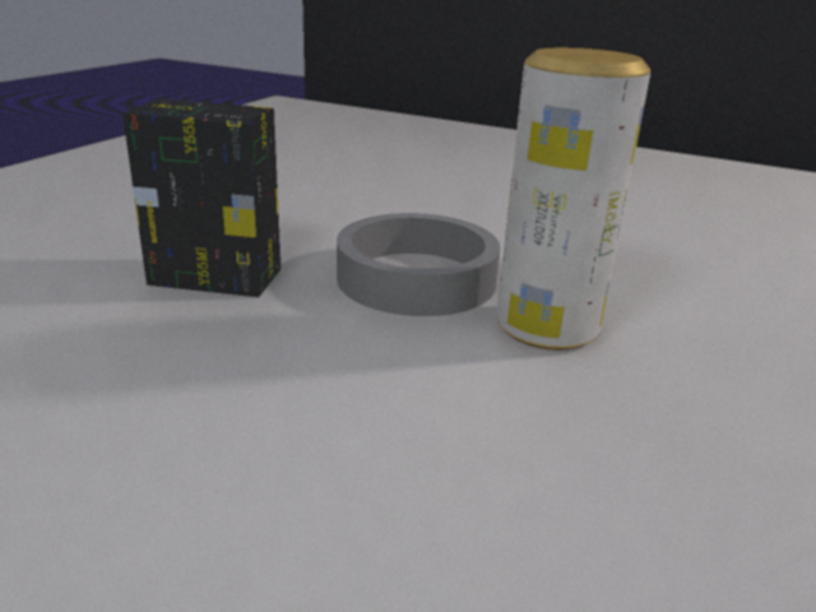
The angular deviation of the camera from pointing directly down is 63°.
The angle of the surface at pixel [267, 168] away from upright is 0°.
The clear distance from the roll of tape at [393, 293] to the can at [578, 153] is 1.3 centimeters.
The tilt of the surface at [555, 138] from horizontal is 90°.
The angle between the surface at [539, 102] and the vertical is 0°.
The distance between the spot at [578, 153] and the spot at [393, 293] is 12.0 centimeters.
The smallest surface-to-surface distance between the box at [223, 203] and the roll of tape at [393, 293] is 3.3 centimeters.
